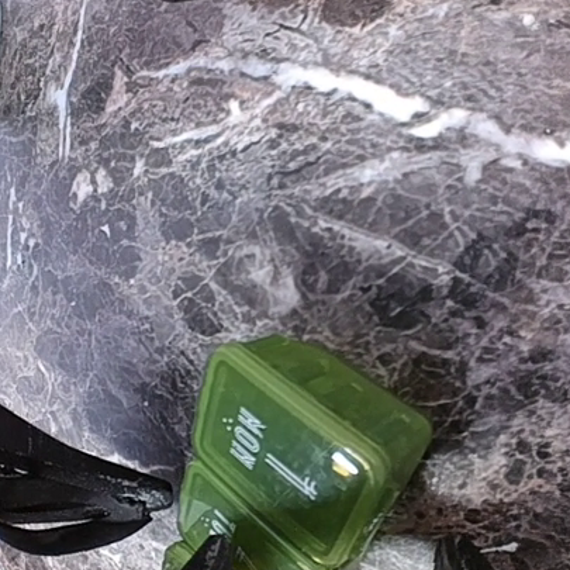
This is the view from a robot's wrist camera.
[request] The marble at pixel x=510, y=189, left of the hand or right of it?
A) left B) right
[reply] B)
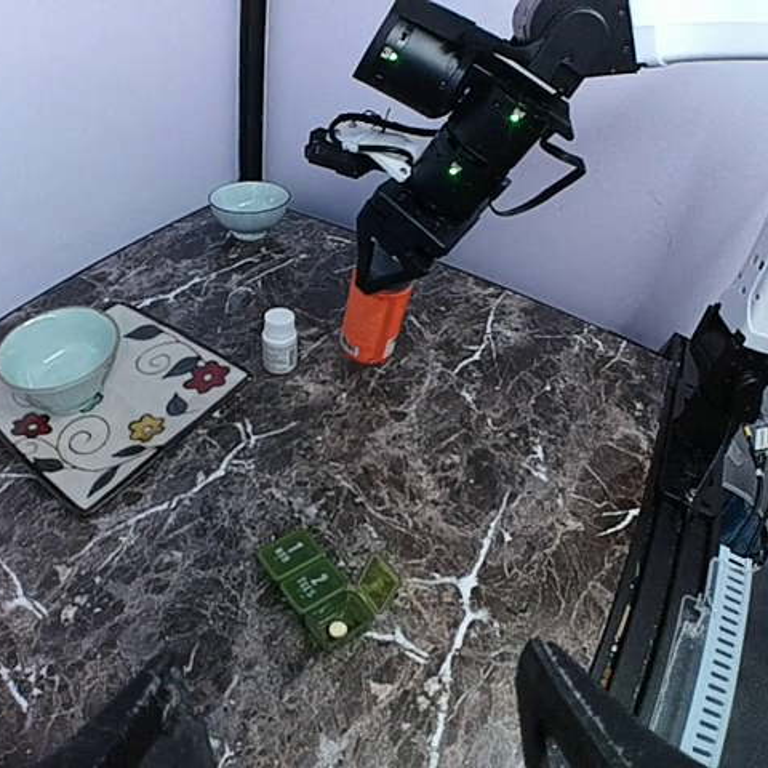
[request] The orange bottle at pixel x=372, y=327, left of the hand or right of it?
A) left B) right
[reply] B)
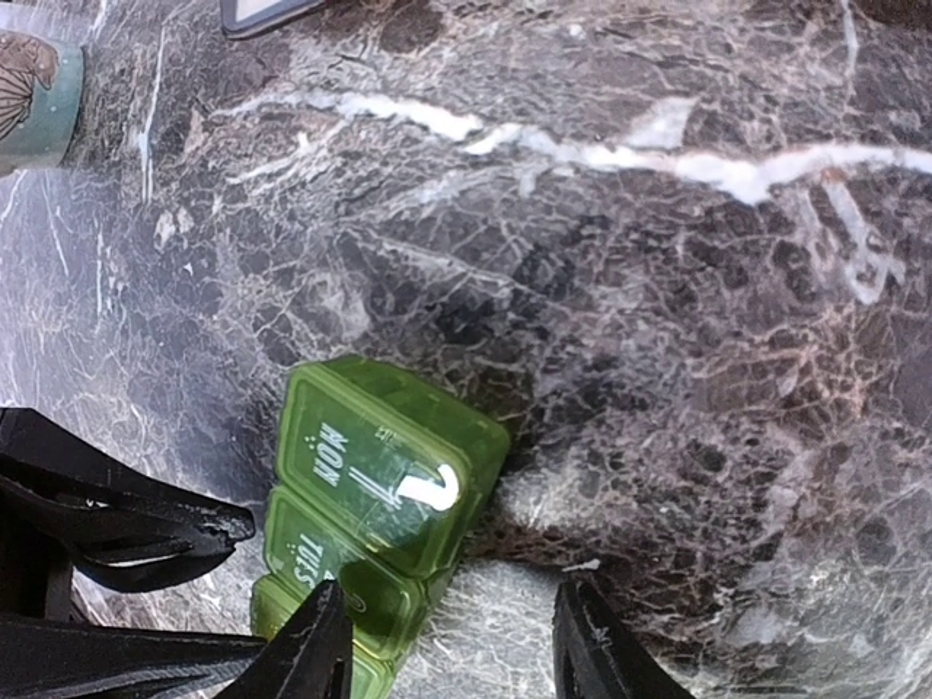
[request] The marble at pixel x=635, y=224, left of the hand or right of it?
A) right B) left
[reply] A)
